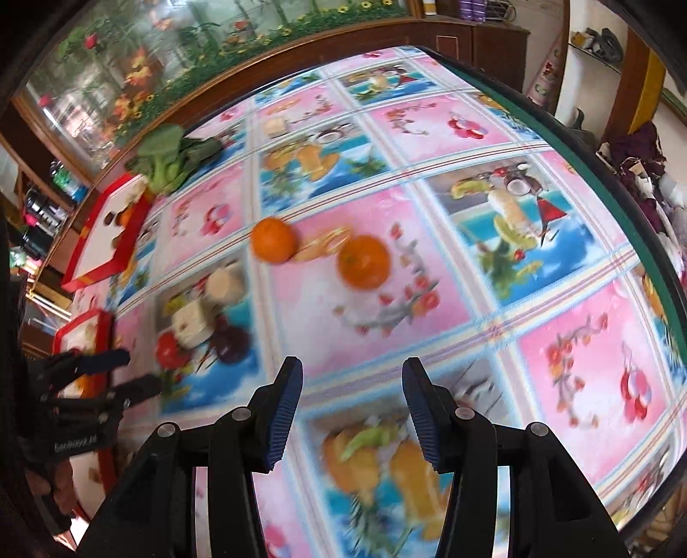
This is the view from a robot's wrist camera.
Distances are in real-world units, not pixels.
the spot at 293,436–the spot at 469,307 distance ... 0.14 meters.
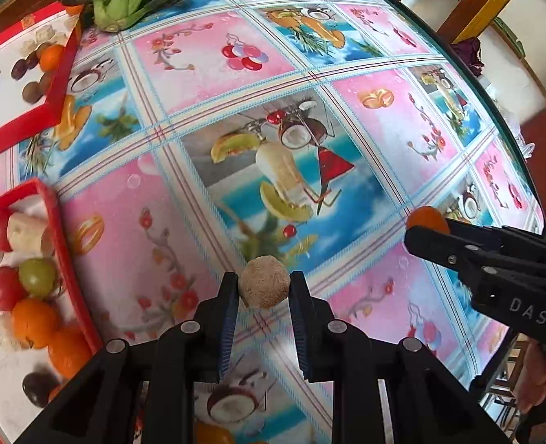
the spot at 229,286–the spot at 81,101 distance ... 0.21 meters.
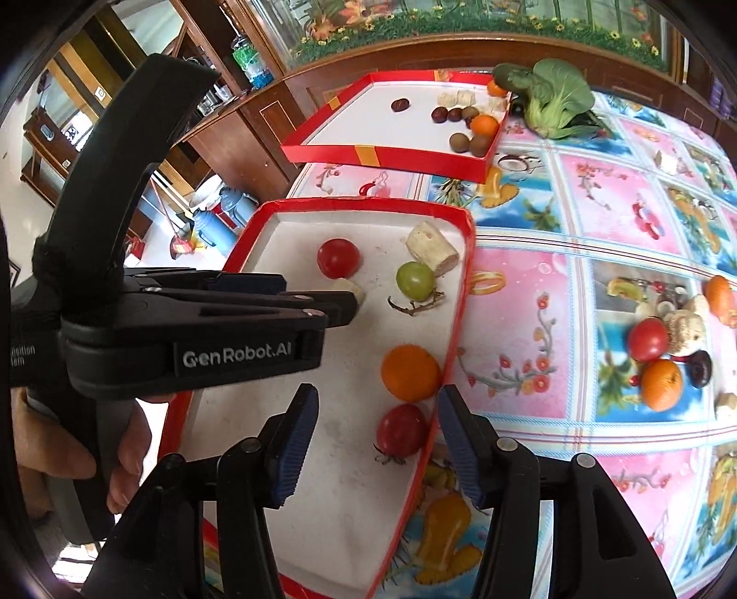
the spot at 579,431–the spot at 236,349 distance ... 0.19 meters.
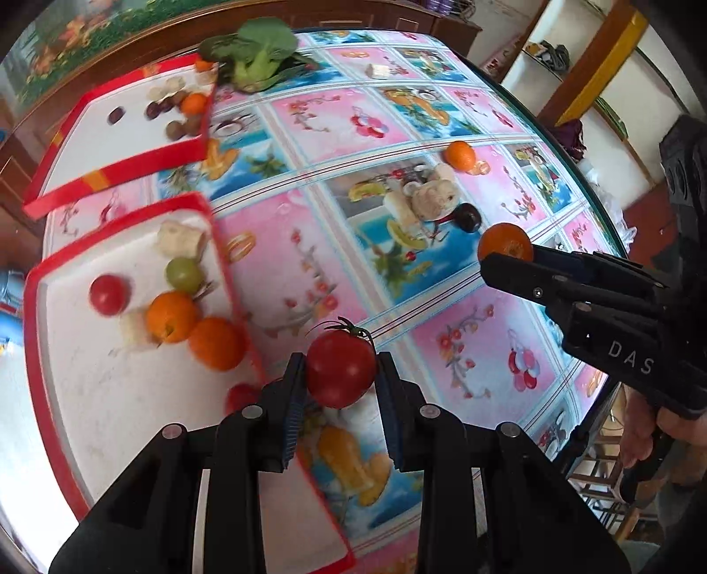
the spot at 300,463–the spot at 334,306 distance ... 0.11 meters.
